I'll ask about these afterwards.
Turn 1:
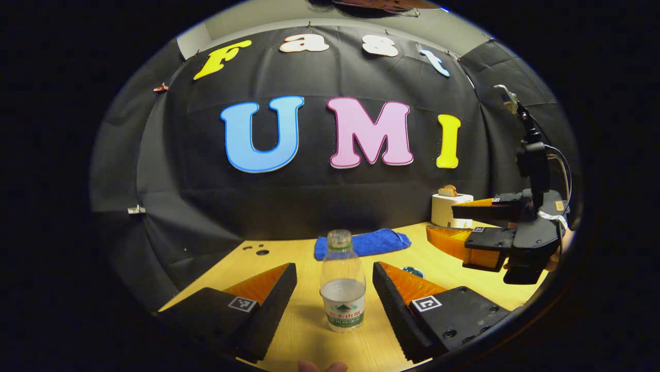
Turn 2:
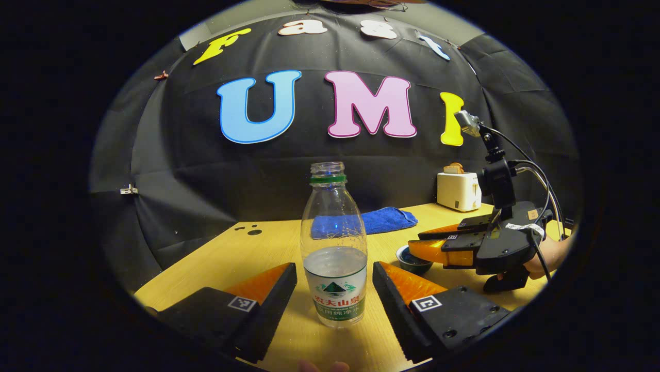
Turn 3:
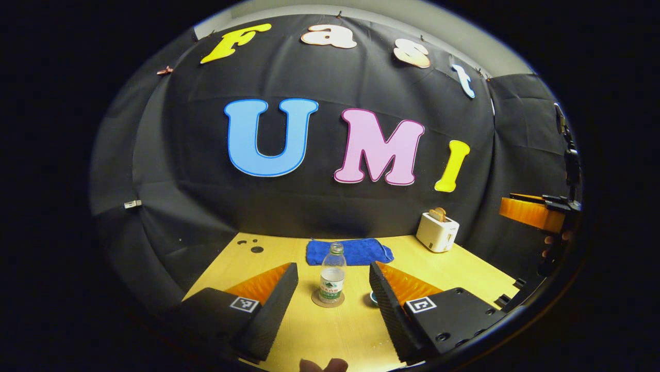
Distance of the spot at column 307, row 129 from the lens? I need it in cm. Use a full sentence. The distance between the lens and the spot at column 307, row 129 is 52.1 centimeters.
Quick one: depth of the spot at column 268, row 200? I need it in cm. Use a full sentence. Judging by eye, the spot at column 268, row 200 is 59.7 centimeters from the camera.
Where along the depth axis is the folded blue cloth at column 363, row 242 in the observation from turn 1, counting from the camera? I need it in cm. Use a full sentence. The estimated depth of the folded blue cloth at column 363, row 242 in the observation from turn 1 from the camera is 57.6 centimeters.
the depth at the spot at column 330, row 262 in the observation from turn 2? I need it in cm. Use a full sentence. Along the camera's viewing axis, the spot at column 330, row 262 in the observation from turn 2 is 12.5 centimeters out.
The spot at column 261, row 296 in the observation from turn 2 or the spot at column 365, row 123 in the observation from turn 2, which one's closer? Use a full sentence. In the comparison between the spot at column 365, row 123 in the observation from turn 2 and the spot at column 261, row 296 in the observation from turn 2, the closer to the camera is the spot at column 261, row 296 in the observation from turn 2.
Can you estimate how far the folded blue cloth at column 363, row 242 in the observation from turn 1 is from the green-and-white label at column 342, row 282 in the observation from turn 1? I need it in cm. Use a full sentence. The green-and-white label at column 342, row 282 in the observation from turn 1 and the folded blue cloth at column 363, row 242 in the observation from turn 1 are 42.3 centimeters apart.
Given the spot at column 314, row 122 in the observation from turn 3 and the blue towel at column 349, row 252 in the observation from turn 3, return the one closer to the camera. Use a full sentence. Between the blue towel at column 349, row 252 in the observation from turn 3 and the spot at column 314, row 122 in the observation from turn 3, the nearer to the camera turns out to be the spot at column 314, row 122 in the observation from turn 3.
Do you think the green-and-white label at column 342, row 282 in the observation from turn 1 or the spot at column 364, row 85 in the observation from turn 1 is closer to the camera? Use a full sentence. Comparing the green-and-white label at column 342, row 282 in the observation from turn 1 with the spot at column 364, row 85 in the observation from turn 1, the nearer to the camera is the green-and-white label at column 342, row 282 in the observation from turn 1.
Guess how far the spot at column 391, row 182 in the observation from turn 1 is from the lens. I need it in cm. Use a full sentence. Along the camera's viewing axis, the spot at column 391, row 182 in the observation from turn 1 is 65.3 centimeters out.
